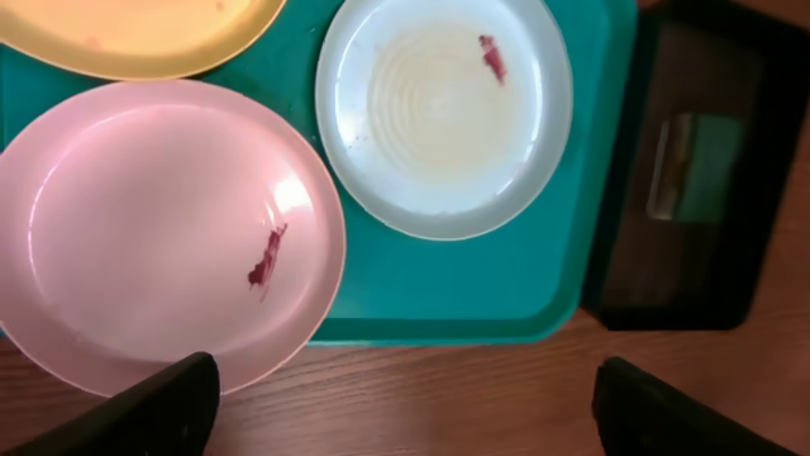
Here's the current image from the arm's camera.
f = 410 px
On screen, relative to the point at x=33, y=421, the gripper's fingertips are higher.
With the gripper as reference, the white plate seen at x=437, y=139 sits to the right.
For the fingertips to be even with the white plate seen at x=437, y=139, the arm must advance 224mm.
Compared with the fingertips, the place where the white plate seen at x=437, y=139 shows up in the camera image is higher.
